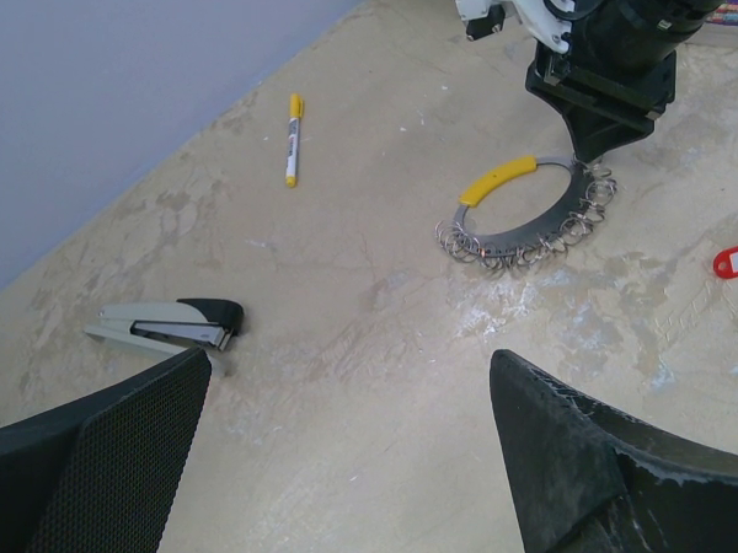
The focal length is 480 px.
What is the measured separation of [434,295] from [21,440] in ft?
1.120

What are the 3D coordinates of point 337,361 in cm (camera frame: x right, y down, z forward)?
(-2.6, 7.0, 39.1)

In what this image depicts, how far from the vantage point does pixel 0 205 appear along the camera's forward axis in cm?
51.0

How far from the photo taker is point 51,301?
20.42 inches

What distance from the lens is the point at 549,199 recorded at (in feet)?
1.372

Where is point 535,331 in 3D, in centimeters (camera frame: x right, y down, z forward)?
(12.7, 4.2, 36.1)

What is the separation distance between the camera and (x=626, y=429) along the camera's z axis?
84 millimetres

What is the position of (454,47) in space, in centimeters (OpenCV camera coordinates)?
(10.0, -26.8, 55.7)

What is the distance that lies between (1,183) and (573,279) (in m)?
0.569

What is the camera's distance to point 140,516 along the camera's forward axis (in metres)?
0.104

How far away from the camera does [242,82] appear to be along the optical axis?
2.017 ft

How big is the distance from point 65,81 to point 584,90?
0.494 metres

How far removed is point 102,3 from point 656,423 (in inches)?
23.97

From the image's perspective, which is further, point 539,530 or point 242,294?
point 242,294

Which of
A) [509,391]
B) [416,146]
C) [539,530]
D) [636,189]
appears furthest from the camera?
[416,146]

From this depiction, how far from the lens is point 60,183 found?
1.763 ft

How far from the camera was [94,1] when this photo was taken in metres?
0.472

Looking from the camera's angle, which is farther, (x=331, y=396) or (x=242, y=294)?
(x=242, y=294)

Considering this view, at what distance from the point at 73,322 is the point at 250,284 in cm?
20.0

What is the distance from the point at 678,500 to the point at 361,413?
31.9cm

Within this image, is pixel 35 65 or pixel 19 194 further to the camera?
pixel 19 194

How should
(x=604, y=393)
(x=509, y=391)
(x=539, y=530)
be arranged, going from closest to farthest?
(x=539, y=530) → (x=509, y=391) → (x=604, y=393)

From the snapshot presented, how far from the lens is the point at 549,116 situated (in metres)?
0.466
